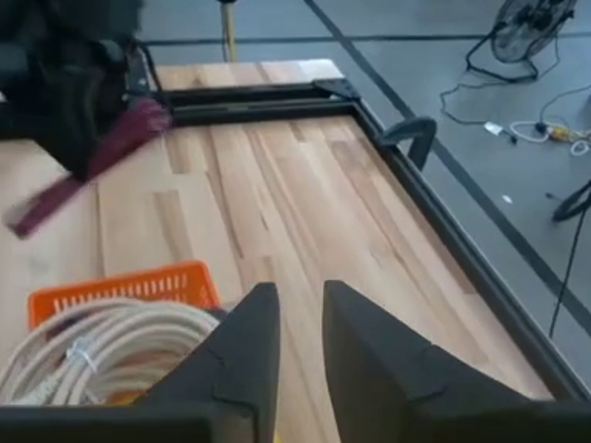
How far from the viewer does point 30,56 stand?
28.7cm

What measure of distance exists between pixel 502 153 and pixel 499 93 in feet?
2.08

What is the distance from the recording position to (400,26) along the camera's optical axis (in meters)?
3.40

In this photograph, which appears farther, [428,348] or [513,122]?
[513,122]

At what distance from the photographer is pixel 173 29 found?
2870 mm

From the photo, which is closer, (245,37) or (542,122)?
(542,122)

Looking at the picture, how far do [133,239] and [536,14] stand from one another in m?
3.12

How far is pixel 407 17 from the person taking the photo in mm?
3530

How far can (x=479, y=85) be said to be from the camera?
114.87 inches

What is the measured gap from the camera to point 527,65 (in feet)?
10.48

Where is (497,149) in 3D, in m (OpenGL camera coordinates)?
(0.950, 0.339, -2.428)

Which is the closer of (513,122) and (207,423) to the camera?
(207,423)

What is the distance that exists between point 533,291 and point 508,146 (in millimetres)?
935

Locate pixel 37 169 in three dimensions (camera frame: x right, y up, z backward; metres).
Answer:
(-0.320, 0.064, -0.592)

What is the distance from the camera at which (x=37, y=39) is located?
29.6 cm

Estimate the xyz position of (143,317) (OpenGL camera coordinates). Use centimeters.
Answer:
(-9.1, -5.7, -29.2)

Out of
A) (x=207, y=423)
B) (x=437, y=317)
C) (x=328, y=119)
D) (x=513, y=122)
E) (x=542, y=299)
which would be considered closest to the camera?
(x=207, y=423)

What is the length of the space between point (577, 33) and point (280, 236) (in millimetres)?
4012

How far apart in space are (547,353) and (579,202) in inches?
72.94

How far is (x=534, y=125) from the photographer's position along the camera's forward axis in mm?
2655

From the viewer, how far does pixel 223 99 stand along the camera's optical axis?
0.75 m

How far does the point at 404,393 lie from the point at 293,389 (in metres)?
0.40

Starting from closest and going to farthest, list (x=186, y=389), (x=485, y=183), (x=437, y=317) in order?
(x=186, y=389) → (x=437, y=317) → (x=485, y=183)
